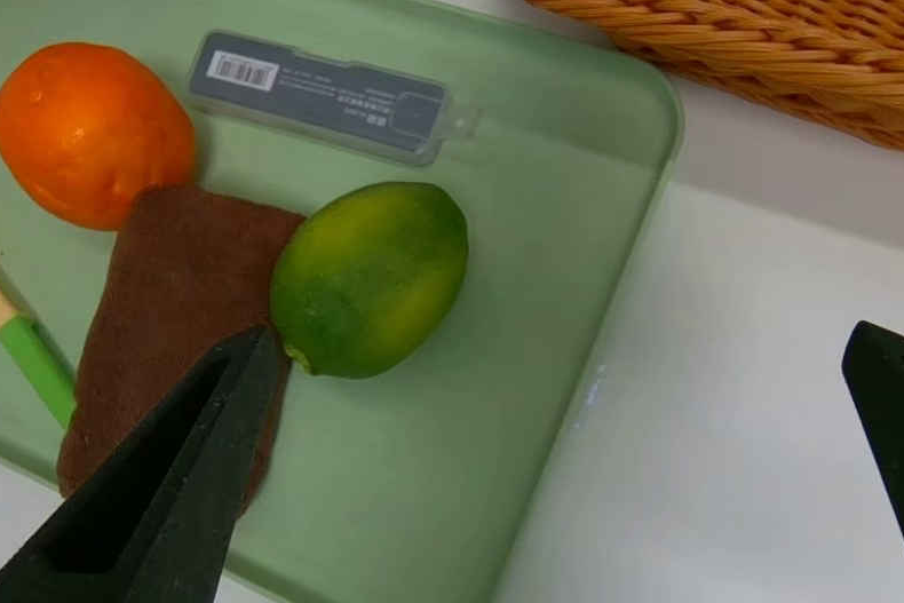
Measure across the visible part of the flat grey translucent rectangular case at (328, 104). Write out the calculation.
Physical size ≈ 3.7 cm
Opposite edges: (320, 139), (339, 60)
Size in the image = √((339 - 320)² + (139 - 60)²) = 81 px
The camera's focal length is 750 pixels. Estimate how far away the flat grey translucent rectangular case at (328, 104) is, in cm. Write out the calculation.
Distance from the camera = focal length · physical size / size in the image = 750 · 3.7 / 81 = 34.3 cm
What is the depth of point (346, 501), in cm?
31.5
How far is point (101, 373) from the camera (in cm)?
27.5
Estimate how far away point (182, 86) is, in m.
0.365
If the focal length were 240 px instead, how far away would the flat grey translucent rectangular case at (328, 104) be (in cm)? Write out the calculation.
Distance from the camera = focal length · physical size / size in the image = 240 · 3.7 / 81 = 11.0 cm
